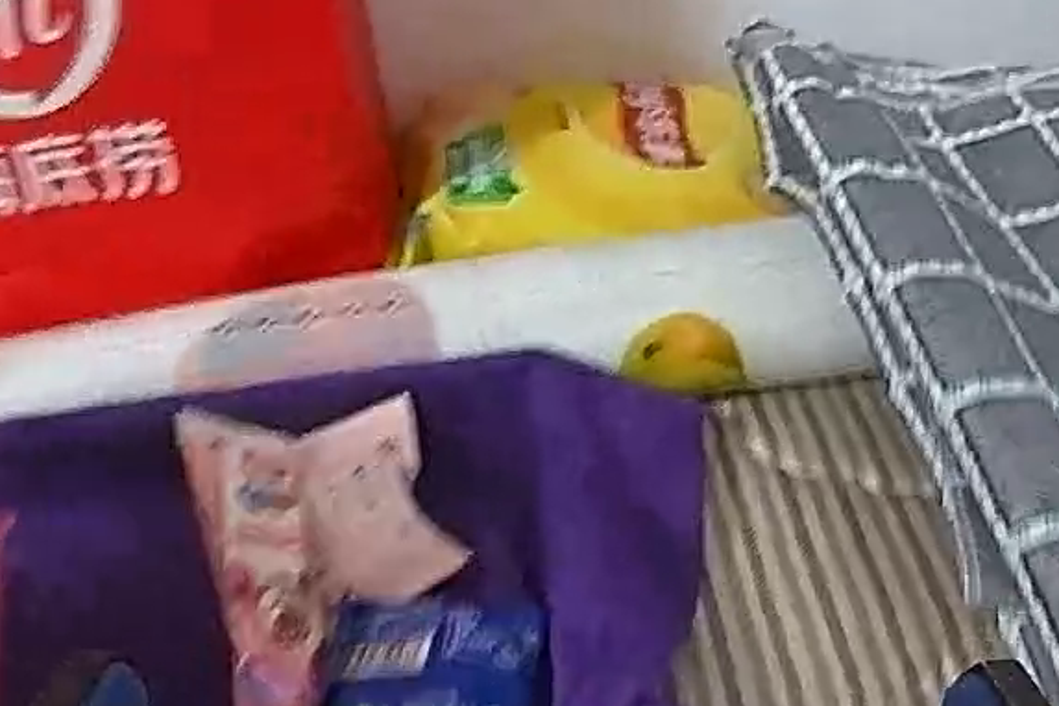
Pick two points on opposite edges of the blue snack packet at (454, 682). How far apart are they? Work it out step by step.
Physical span: about 5.1 cm
Edge pixels: (328, 677), (539, 686)
Span in pixels = sqrt((539 - 328)^2 + (686 - 677)^2) = 211 px
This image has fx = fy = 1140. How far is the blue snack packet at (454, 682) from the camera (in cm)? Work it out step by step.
Depth = focal length * physical span / span in pixels = 1140 * 5.1 / 211 = 27.6 cm
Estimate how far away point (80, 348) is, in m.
0.355
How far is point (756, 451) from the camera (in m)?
0.355
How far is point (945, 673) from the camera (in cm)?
27.7
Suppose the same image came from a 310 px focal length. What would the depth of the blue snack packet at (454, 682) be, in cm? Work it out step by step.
Depth = focal length * physical span / span in pixels = 310 * 5.1 / 211 = 7.5 cm
